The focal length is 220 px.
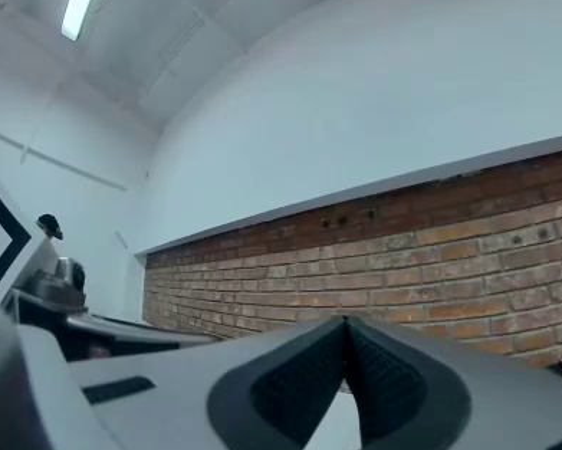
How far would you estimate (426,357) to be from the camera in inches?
2.14

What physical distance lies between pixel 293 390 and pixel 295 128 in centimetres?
99.1

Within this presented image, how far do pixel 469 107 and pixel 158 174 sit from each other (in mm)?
2681

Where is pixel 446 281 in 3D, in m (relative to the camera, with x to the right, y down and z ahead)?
(0.474, 0.178, 0.511)

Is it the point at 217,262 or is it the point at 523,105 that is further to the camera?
the point at 217,262

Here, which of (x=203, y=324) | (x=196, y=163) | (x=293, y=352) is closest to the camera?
(x=293, y=352)

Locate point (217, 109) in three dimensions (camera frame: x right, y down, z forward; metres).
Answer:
(-0.544, -0.901, 1.661)

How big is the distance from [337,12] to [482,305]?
1.775 m

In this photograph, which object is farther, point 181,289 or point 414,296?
point 181,289

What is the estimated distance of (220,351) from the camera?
0.238 feet

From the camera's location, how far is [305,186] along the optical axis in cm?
79.9

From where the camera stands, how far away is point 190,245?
166.2cm

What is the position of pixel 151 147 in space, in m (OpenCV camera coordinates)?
(-1.828, -1.016, 2.868)

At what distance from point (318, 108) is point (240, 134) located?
1.824 feet

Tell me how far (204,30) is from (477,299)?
2.652 metres

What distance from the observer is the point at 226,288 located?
4.039ft

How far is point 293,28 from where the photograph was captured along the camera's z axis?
1.325m

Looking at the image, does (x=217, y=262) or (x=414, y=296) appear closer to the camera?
(x=414, y=296)

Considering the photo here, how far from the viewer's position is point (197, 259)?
1.541 meters

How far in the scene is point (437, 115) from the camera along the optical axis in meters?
0.499

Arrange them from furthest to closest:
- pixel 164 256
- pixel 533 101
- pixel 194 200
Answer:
pixel 164 256 > pixel 194 200 > pixel 533 101

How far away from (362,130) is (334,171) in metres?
0.183

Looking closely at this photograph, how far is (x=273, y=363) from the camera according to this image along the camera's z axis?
0.215 feet
